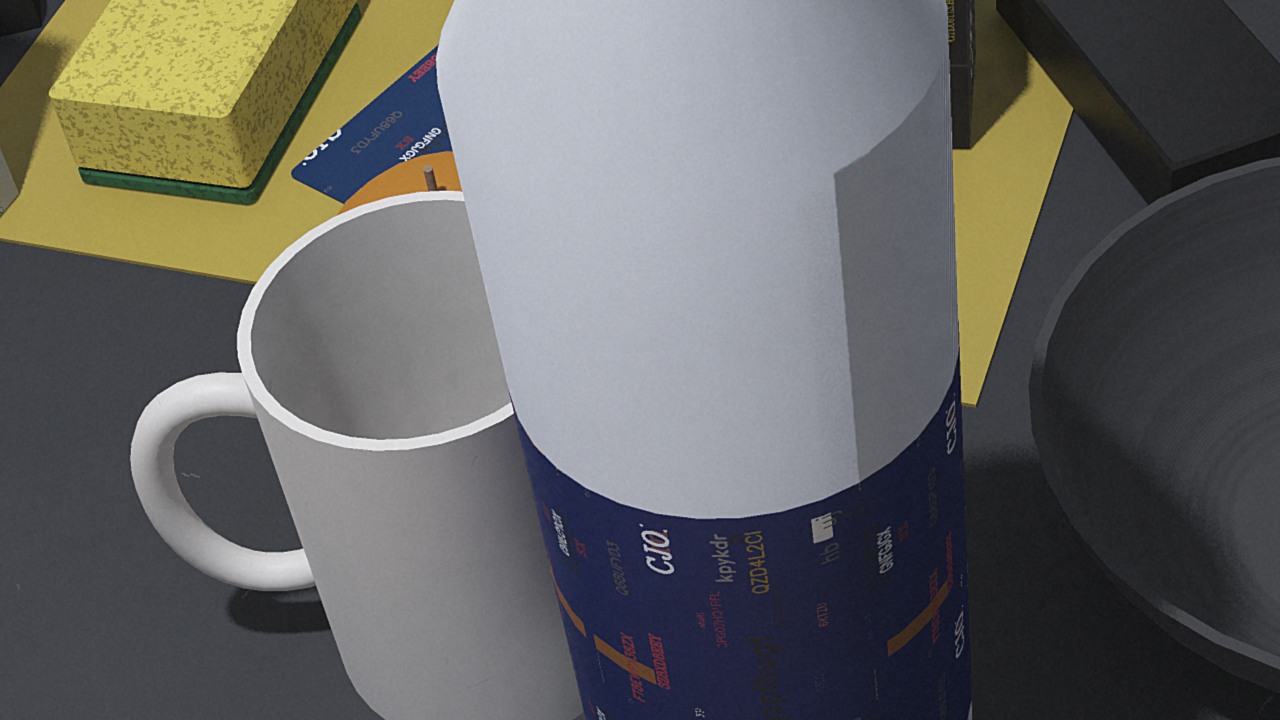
(1) Estimate depth: the mug at x=393, y=512. Report lengths in centimetres. Number only.
Solution: 54.2
(2) Can you measure pixel x=748, y=474 to the mug at x=393, y=512 in centimetres? Number only.
Solution: 12.8
(3) camera to pixel x=1184, y=567 distance pls
Report lengths in centimetres. Number only.
Solution: 60.8
(4) Could you estimate how far pixel x=258, y=151 is from the camera in centimetres? Number only.
Solution: 74.8
(5) Determine whether pixel x=360, y=511 or pixel x=670, y=434 is closer to the camera.
Solution: pixel x=670, y=434
(6) Please determine whether pixel x=152, y=423 is closer to the camera than pixel x=664, y=651. Write 1 for yes and 0 for no.
Solution: 0
